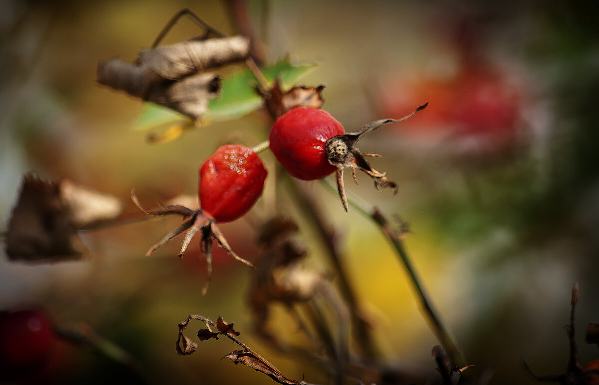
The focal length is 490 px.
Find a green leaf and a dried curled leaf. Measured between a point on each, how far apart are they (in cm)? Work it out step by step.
Green leaf: pixel (228, 97), depth ≈ 10.3 cm
Dried curled leaf: pixel (175, 72), depth ≈ 8.8 cm
Gap across the image ≈ 0.8 cm
Depth gap = 10.3 − 8.8 = 1.5 cm
Distance = √(gap across the image² + depth gap²) = √(0.8² + 1.5²) = 1.7 cm
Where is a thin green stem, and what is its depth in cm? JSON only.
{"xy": [412, 276], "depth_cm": 8.6}
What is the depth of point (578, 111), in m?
0.153
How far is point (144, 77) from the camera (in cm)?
8.7
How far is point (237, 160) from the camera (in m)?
0.084
